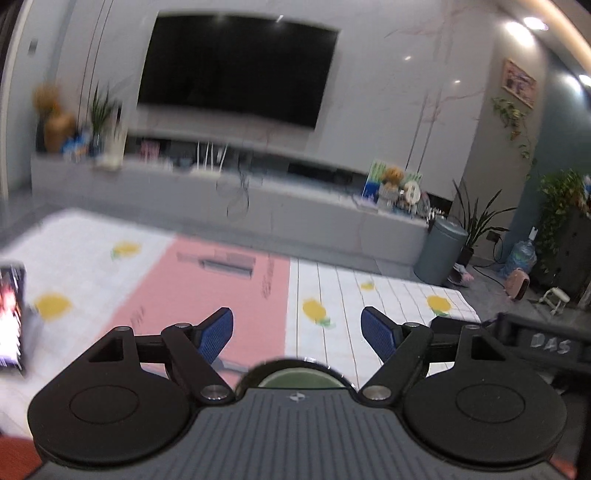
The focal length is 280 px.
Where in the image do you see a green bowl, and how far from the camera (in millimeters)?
(300, 380), 250 millimeters

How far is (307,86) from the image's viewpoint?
1455 mm

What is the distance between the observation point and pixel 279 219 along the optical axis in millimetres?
1678

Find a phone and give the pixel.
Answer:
[11, 314]

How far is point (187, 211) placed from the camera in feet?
5.350

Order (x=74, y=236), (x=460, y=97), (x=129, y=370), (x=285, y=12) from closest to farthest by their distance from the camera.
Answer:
(x=129, y=370), (x=74, y=236), (x=285, y=12), (x=460, y=97)

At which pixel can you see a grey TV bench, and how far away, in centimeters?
(258, 199), 162.0 centimeters

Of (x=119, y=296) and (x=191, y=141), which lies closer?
(x=119, y=296)

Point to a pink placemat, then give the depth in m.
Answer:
(207, 288), 0.524 m

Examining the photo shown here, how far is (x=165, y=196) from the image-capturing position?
1587 mm

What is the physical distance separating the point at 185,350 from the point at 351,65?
6.133 feet

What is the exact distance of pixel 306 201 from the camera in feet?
5.372

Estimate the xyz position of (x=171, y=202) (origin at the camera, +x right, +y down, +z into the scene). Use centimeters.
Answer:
(-78.4, -27.3, 160.4)

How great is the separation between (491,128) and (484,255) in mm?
1147

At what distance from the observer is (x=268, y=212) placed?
5.444ft

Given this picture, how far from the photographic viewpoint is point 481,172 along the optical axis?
5.796 ft

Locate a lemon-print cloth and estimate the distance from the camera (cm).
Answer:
(388, 295), 64.9 cm

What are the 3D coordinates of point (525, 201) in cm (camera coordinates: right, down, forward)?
(208.4, -40.4, 183.7)

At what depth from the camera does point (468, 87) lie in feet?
4.853

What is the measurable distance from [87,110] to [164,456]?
241.8cm

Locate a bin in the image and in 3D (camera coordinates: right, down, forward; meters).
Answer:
(441, 251), at (0.908, 0.034, 1.555)

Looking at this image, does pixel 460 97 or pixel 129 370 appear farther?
pixel 460 97

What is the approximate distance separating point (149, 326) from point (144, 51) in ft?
6.358
